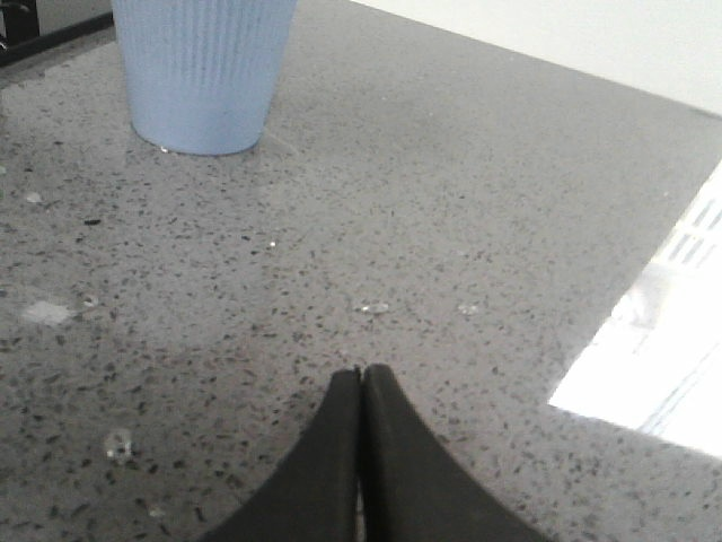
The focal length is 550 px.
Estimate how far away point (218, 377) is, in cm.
15.0
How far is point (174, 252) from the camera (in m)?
0.18
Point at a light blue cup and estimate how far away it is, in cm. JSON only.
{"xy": [201, 59], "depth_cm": 20.3}
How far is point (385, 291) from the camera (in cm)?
19.6
